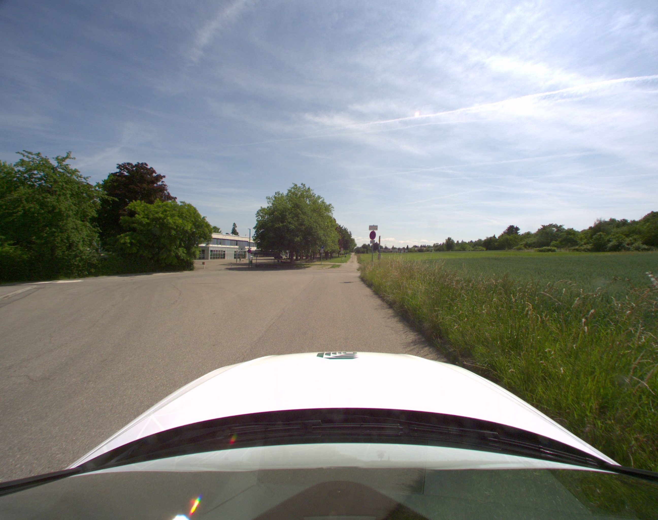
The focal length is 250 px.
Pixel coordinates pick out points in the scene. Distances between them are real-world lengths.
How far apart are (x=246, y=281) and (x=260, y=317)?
12.1m

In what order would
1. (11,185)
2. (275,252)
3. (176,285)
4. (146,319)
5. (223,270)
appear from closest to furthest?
(146,319)
(176,285)
(11,185)
(223,270)
(275,252)

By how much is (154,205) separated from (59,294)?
21638 mm

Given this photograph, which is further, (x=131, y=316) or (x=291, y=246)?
(x=291, y=246)

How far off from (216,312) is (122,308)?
3580 millimetres

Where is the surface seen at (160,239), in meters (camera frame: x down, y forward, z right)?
(-2.21, 29.16, -20.48)

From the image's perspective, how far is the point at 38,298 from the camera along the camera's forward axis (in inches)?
443

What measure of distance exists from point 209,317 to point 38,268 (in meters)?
29.8

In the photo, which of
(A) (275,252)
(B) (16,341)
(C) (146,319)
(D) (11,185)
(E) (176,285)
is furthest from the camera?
(A) (275,252)

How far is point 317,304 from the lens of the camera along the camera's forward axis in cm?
829

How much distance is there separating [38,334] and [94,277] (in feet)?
85.0

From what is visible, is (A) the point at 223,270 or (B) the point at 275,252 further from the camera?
(B) the point at 275,252

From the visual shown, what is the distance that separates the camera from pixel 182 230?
3012cm

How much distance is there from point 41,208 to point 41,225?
1540 mm

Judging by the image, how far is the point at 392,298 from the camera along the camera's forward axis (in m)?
7.59

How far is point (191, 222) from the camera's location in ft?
104

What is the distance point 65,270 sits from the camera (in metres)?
23.9

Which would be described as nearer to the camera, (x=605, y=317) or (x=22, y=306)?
(x=605, y=317)

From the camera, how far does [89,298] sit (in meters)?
10.9

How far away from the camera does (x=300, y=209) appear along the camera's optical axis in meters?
40.4

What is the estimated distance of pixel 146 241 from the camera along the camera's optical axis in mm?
28019

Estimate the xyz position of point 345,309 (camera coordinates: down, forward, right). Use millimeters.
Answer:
(1484, 7257, 344)

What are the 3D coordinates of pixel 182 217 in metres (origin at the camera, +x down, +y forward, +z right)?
(-5.03, 30.74, -18.83)
